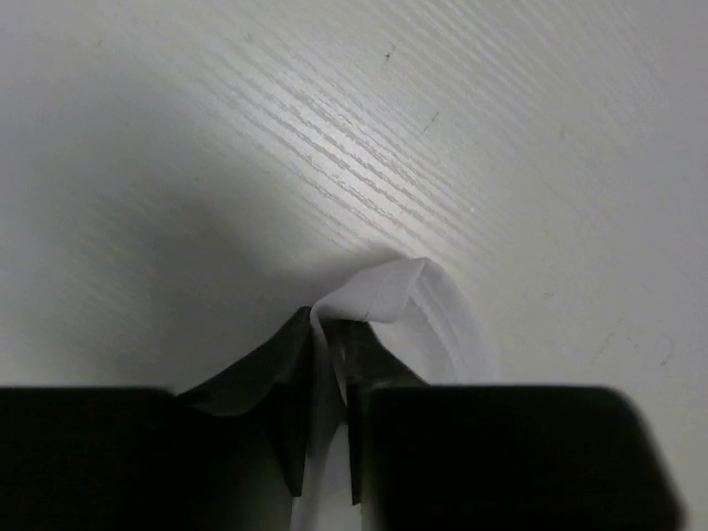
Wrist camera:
How far is the white t-shirt located at <388, 294> away from point <689, 502>? Use a full sentence.
The segment joining the white t-shirt located at <388, 294> and point <689, 502> has a length of 11.8 cm.

Estimate how far from the lens point <689, 502> is. Use a full sentence.
The z-distance from the camera to point <689, 502> is 2.9 cm.

Distance of point <441, 376> from the lens? Use a full sentence.
From the look of it, point <441, 376> is 8.7 cm from the camera.

How far into the scene is the white t-shirt located at <388, 294>, counting from the camera? Use a full sentence.
The depth of the white t-shirt located at <388, 294> is 14.7 cm.

